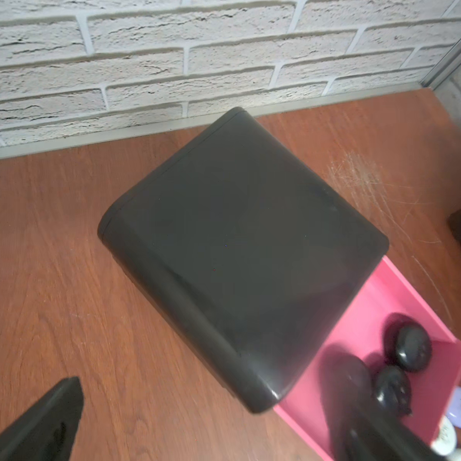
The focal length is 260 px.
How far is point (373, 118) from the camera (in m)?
0.534
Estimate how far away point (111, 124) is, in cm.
47.6
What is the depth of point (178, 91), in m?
0.459
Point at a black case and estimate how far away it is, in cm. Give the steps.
Pixel: (250, 253)
Endpoints: (160, 166), (328, 334)
Size in pixels = √((328 − 160)² + (334 − 166)²) = 238 px
Actual size ≈ 19.1 cm
Distance from the camera = focal length × actual size / size in pixels = 260 × 19.1 / 238 = 20.9 cm
